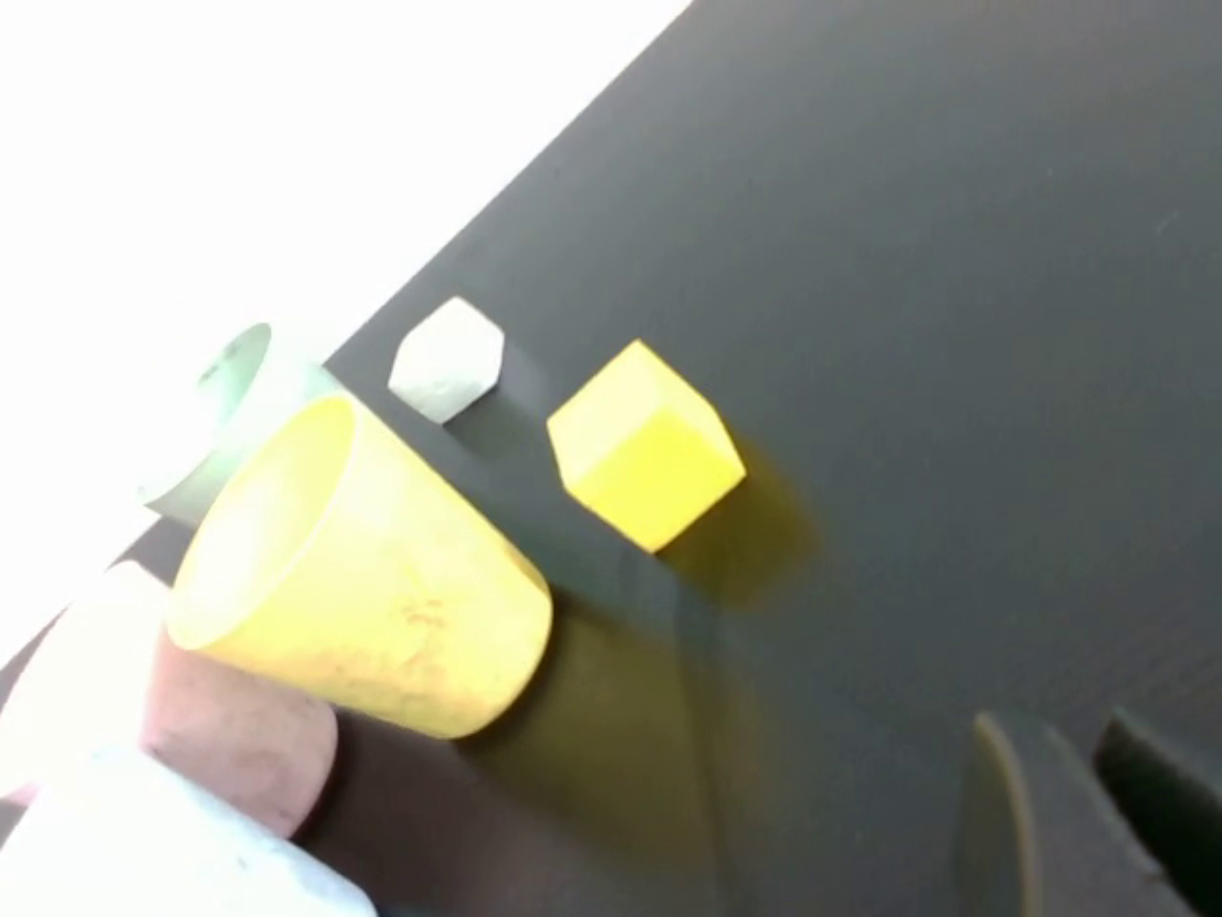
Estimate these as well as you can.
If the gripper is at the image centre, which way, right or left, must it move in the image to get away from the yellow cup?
right
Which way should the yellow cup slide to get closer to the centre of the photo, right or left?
right
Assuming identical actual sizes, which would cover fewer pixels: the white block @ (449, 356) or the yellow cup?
the white block
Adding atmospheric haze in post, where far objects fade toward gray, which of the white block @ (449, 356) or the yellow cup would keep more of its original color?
the yellow cup
